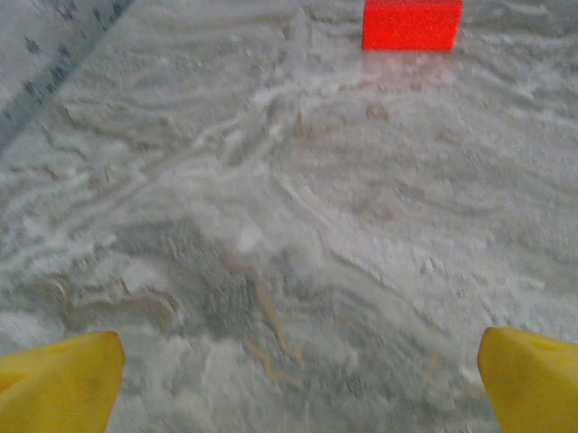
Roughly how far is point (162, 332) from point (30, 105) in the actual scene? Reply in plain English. Straight-line distance, point (162, 332) to point (30, 105): 252 mm.
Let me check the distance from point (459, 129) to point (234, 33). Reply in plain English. In the real scene, point (459, 129) and point (234, 33) are separated by 192 mm, point to point.
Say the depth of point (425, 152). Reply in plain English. The camera is separated from point (425, 152) by 191 mm.
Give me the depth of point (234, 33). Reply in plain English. From the lens, point (234, 33) is about 283 mm away.
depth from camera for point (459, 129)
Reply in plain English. From the look of it, point (459, 129) is 198 mm from the camera.
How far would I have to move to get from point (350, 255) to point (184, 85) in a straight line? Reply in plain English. Measured in 3D, the distance from point (350, 255) to point (184, 85) is 177 mm.
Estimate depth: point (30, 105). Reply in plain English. Point (30, 105) has a depth from the camera of 287 mm.
